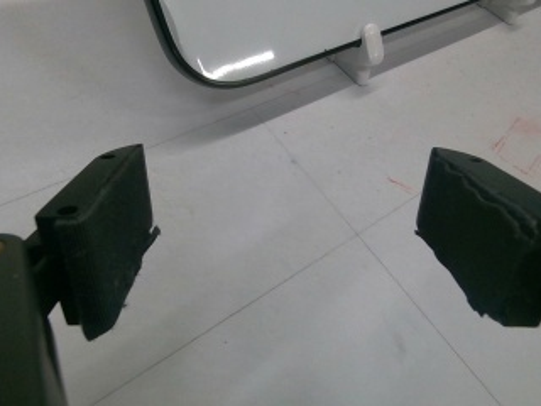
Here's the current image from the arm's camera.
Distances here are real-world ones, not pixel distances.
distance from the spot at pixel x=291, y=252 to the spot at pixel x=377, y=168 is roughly 0.072m
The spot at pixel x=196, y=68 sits 0.165m from the camera.
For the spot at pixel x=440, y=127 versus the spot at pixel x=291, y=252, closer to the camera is the spot at pixel x=291, y=252.
